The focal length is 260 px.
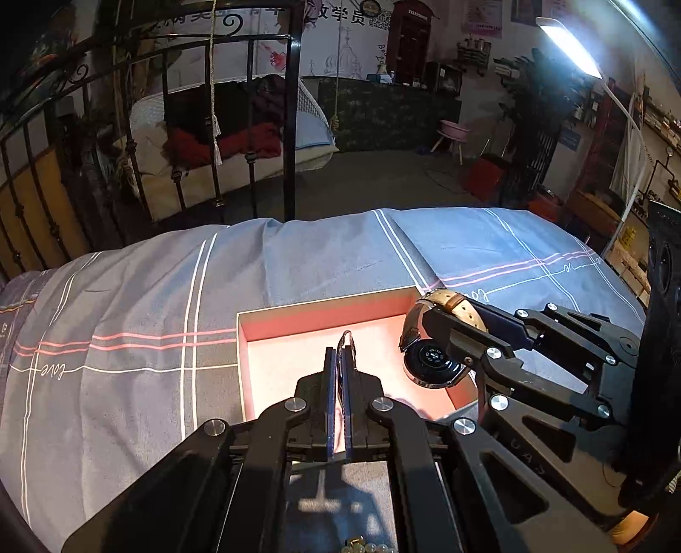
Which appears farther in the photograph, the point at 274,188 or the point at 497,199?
the point at 497,199

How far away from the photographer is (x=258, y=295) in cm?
31.3

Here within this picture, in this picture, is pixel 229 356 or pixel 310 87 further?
pixel 310 87

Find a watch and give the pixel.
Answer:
[432,362]

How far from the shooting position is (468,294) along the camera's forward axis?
0.34m

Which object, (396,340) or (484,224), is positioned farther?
(484,224)

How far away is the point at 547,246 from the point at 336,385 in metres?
0.64

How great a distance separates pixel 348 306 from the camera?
278mm

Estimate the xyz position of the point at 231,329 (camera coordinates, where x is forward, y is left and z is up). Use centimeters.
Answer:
(27.6, 12.3, -4.9)

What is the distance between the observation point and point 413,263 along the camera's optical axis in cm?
38.4

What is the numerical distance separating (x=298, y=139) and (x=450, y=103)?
2.33 metres

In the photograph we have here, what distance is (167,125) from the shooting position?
986 millimetres

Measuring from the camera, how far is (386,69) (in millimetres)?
2018

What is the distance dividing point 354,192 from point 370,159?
2.415 ft

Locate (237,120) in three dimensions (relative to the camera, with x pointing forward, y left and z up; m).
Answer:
(1.092, 0.538, 0.873)

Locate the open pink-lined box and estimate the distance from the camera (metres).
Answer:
(273, 323), 0.262 metres

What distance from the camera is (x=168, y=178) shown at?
927 millimetres

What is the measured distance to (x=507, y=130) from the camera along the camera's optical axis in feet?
6.58

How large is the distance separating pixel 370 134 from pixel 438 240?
2.22 m
